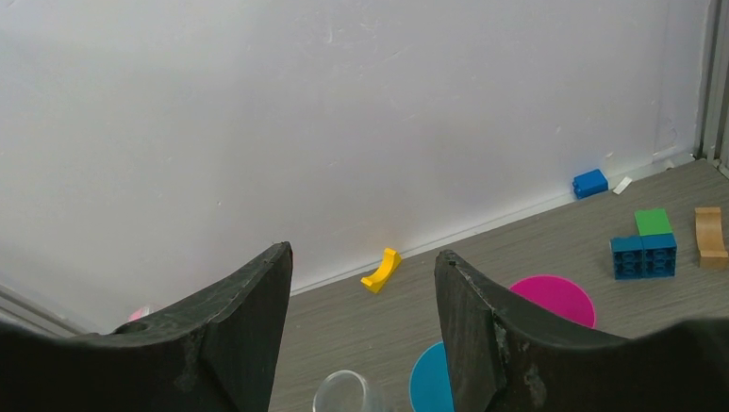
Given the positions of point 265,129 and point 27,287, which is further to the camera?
point 27,287

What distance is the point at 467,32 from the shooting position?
0.487 metres

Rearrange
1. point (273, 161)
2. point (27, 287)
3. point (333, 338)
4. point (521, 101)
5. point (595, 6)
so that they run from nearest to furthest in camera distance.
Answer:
point (595, 6) < point (521, 101) < point (273, 161) < point (333, 338) < point (27, 287)

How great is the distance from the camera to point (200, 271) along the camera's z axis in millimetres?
751

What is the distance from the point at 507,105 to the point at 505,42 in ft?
0.286

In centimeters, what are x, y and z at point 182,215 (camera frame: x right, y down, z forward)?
(-29.4, 1.5, 66.0)

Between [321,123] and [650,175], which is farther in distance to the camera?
[650,175]

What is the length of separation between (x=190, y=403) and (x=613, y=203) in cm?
66.3

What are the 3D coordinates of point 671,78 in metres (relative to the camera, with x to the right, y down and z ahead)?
(0.410, -0.170, 0.536)

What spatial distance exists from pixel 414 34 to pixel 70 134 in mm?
480

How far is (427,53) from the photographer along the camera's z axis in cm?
50.2

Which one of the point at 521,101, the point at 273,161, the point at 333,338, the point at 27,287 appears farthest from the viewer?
the point at 27,287

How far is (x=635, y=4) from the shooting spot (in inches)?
18.57

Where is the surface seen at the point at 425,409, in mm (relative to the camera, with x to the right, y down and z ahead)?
(58, 192, 379)

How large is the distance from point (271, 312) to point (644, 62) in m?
0.599

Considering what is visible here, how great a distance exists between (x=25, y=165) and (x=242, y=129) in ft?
1.061

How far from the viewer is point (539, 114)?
0.564 metres

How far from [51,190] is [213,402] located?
0.704m

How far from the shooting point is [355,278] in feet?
2.391

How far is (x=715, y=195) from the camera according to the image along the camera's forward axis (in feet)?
1.759

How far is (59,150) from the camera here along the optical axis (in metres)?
0.573

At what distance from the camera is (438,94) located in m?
0.539
